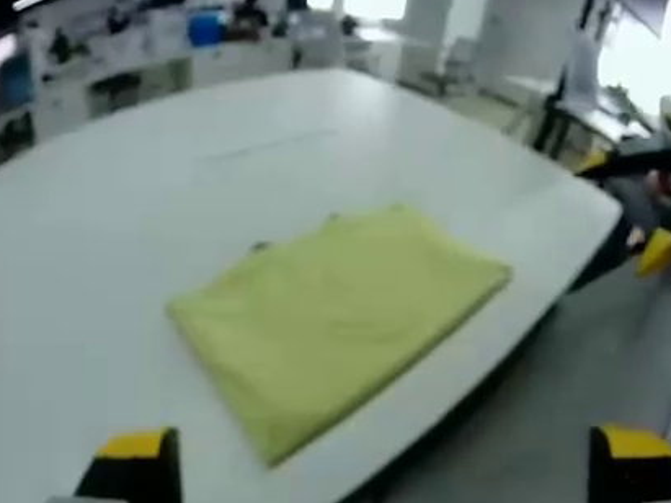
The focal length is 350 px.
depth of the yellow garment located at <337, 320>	0.35 m
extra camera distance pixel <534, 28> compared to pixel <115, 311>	2.98 m
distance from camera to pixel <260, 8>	3.80 m
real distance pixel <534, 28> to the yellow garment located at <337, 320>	4.94 m
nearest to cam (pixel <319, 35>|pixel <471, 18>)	Pixel <319, 35>
